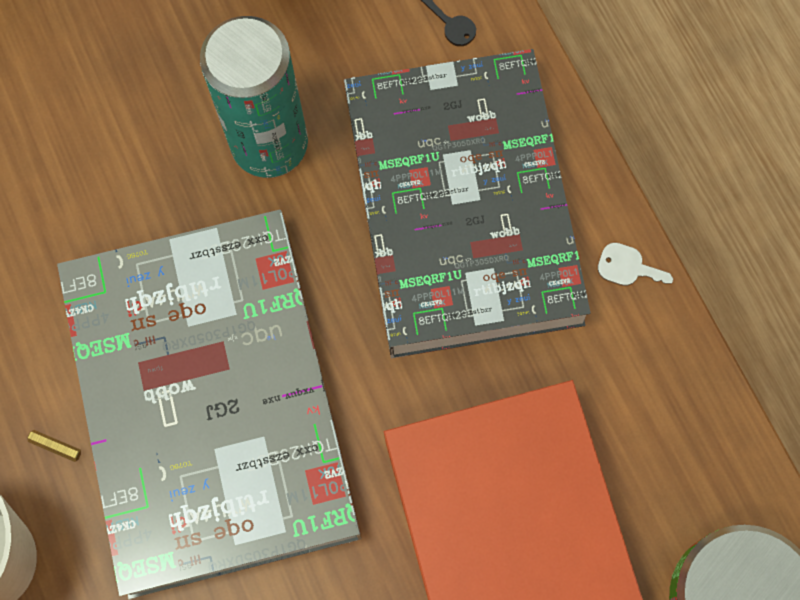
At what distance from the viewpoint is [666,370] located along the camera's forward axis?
33.89 inches

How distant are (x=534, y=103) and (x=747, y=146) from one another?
0.769m

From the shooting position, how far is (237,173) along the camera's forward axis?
906 millimetres

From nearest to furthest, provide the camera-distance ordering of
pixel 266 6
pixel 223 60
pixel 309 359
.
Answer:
1. pixel 223 60
2. pixel 309 359
3. pixel 266 6

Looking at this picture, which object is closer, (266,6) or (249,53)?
(249,53)

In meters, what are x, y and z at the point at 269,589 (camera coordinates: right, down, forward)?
(-0.081, 0.179, 0.826)

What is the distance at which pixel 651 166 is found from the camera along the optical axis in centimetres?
157.6

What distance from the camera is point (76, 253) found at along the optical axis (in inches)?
35.12

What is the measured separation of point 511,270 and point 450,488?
0.481 ft

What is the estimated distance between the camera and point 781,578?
78.8 centimetres

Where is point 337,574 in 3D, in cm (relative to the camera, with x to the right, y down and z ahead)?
(-3.9, 17.0, 82.8)

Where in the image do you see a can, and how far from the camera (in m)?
(255, 95), 0.780 m

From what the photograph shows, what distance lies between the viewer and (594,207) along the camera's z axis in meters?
0.894

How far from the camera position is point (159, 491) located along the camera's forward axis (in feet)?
2.684

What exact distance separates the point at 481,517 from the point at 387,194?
218 millimetres

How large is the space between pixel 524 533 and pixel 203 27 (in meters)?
0.418

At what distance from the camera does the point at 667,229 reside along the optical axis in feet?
5.095

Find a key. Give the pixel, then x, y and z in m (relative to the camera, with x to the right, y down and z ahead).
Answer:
(627, 266), at (0.150, -0.022, 0.878)

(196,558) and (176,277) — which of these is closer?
(196,558)
